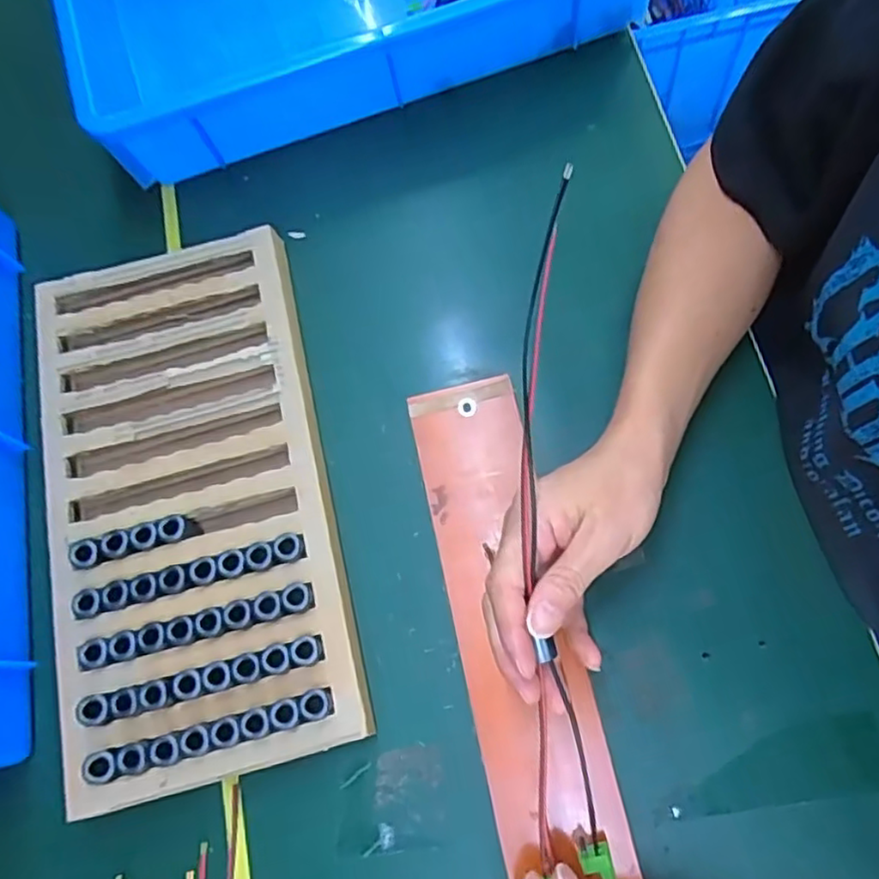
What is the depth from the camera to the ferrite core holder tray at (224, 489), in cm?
43.3
